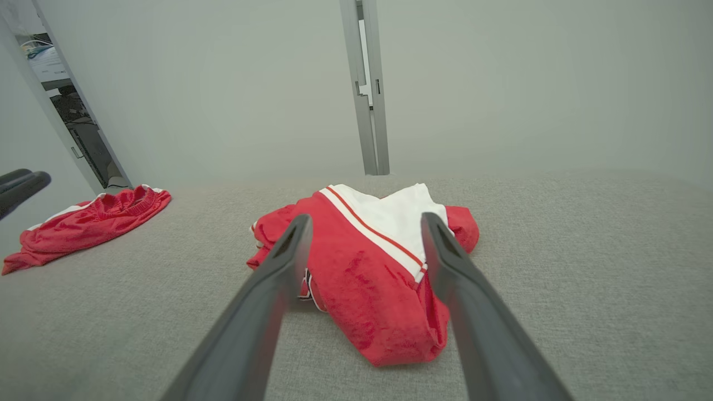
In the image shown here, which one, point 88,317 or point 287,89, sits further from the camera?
point 287,89

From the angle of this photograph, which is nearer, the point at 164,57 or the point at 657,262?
the point at 657,262

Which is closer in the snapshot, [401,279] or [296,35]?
[401,279]

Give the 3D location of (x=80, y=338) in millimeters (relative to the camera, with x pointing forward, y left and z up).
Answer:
(268, 285, -143)

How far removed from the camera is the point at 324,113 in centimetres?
77.6

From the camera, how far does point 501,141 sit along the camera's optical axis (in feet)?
2.315

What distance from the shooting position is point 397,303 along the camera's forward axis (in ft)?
0.645

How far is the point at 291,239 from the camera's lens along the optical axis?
96 mm

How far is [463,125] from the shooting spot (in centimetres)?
70.8

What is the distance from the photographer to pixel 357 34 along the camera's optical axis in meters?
0.664

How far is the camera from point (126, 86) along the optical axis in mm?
875

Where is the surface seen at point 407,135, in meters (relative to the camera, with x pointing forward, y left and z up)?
(0.755, -0.140, 0.175)

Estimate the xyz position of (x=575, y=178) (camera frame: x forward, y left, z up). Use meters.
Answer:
(0.404, -0.327, 0.031)

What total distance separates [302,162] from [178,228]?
491 mm

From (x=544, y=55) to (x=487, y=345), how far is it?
0.749m

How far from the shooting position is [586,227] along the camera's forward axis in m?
0.298

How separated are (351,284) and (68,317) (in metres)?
0.343

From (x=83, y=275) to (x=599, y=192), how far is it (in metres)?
0.701

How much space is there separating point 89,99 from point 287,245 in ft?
4.278

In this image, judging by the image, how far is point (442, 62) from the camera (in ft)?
2.133

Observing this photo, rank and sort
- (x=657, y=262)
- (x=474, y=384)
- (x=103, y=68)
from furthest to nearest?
(x=103, y=68), (x=657, y=262), (x=474, y=384)

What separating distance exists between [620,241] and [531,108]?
489 mm

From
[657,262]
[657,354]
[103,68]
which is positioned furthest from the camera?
[103,68]
